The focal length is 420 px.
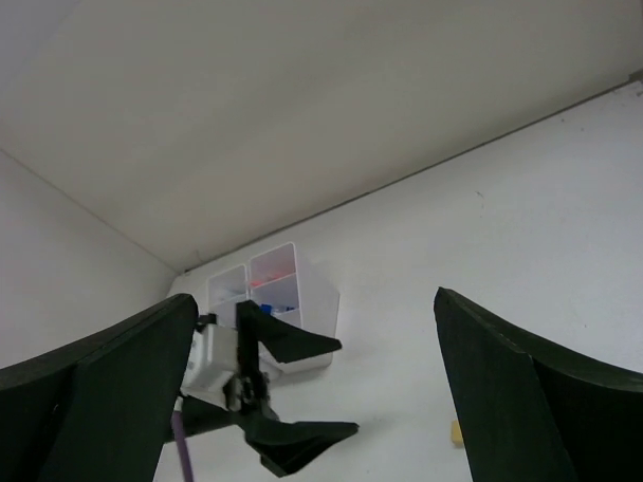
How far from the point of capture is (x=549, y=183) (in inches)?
23.47

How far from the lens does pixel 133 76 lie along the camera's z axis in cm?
75.5

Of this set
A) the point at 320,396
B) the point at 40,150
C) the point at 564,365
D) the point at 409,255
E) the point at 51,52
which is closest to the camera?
the point at 564,365

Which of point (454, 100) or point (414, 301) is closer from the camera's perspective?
point (414, 301)

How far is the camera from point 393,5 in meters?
0.61

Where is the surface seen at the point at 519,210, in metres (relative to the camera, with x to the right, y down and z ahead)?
(0.286, -0.043, 0.596)

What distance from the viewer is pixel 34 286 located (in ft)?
2.92

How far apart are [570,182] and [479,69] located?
23.1cm

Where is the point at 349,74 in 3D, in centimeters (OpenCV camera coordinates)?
(4.7, -27.7, 69.7)

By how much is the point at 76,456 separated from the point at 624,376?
0.337ft

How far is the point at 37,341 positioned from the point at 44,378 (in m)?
0.97

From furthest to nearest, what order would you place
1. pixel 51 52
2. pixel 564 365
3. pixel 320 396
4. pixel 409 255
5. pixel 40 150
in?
pixel 40 150 > pixel 51 52 > pixel 409 255 > pixel 320 396 > pixel 564 365

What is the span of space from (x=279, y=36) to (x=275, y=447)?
0.59 m

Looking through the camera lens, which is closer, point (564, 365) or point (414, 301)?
point (564, 365)

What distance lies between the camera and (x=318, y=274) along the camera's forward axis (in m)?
0.67

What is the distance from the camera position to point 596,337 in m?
0.43

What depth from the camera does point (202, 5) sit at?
648 millimetres

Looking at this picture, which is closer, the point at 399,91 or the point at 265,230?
the point at 399,91

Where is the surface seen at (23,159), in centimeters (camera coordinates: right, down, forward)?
(-67.2, -18.5, 94.7)

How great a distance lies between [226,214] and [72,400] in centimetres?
93.0

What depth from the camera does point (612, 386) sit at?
0.203 feet

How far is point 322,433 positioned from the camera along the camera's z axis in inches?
14.59

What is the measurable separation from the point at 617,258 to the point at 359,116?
1.518 ft
